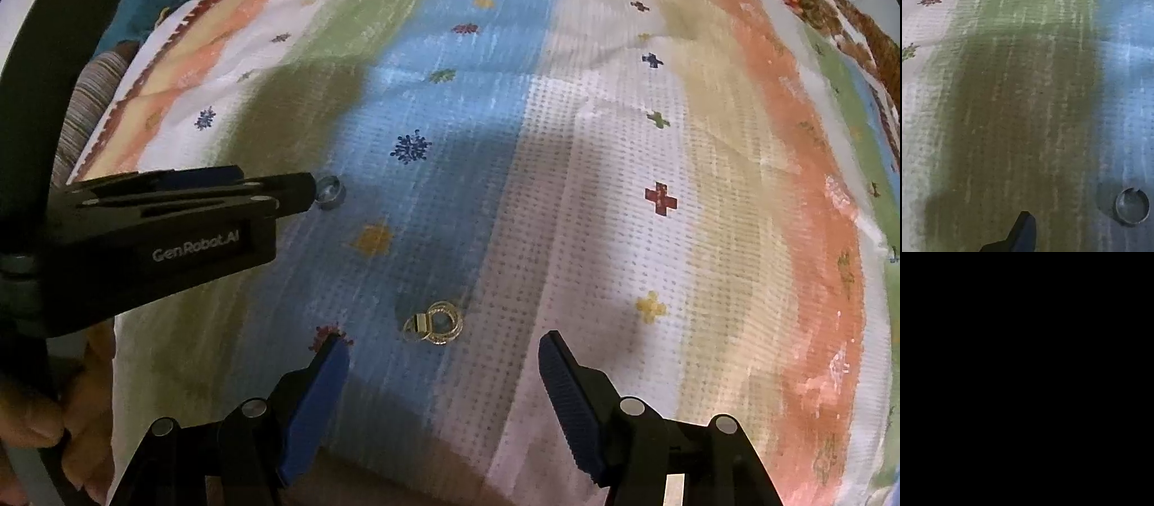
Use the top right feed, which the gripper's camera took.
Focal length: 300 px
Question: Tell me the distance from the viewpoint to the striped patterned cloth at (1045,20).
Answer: 7.5in.

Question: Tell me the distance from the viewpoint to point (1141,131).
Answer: 6.0in.

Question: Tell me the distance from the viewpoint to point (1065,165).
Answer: 5.9in.

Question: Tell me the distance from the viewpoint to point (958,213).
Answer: 5.7in.

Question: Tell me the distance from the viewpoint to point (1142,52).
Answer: 6.8in.

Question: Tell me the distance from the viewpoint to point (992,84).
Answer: 6.8in.

